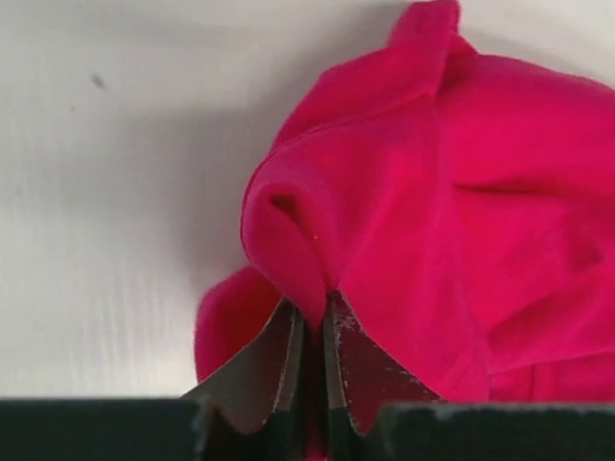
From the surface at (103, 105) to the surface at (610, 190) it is 8.4 inches.
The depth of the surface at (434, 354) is 9.1 inches.
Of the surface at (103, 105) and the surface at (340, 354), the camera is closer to the surface at (340, 354).
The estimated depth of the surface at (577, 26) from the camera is 9.1 inches.
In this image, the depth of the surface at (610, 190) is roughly 9.5 inches.
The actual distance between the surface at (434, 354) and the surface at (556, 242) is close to 2.9 inches.
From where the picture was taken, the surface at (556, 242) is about 9.5 inches away.
